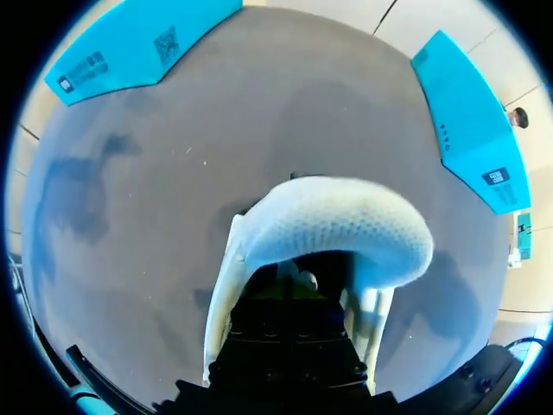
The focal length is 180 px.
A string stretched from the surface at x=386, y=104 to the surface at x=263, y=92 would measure 16 centimeters.
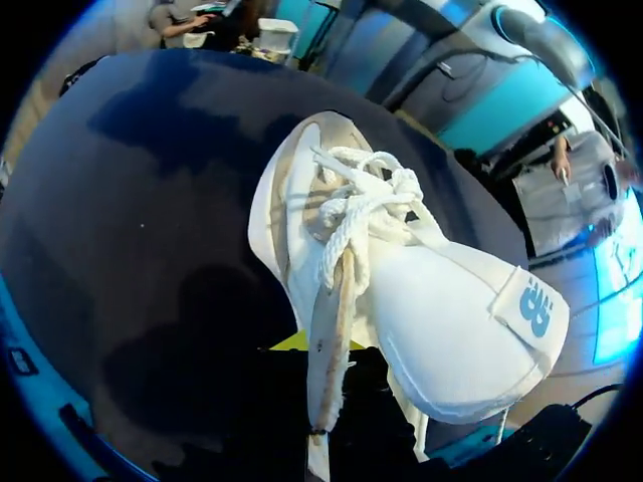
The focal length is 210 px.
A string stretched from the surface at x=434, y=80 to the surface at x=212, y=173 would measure 227 centimeters.
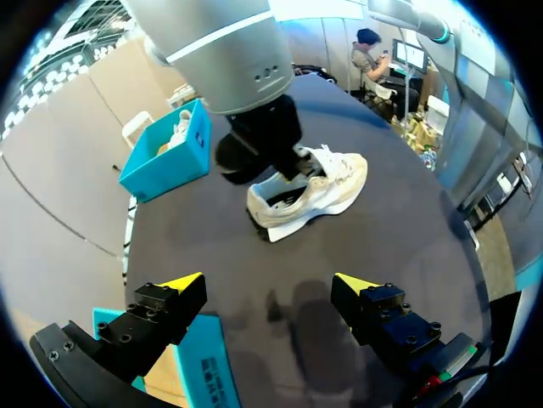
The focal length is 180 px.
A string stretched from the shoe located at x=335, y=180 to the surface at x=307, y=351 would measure 32 centimeters.
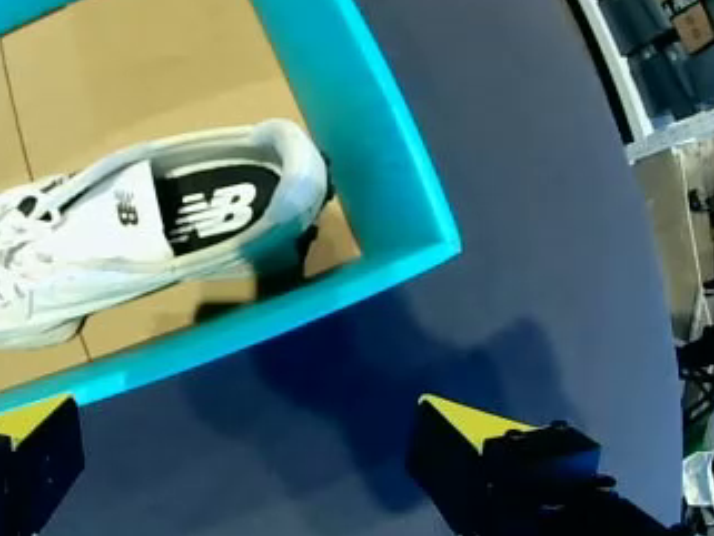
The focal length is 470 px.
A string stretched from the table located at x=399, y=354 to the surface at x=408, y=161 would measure 18 centimeters.
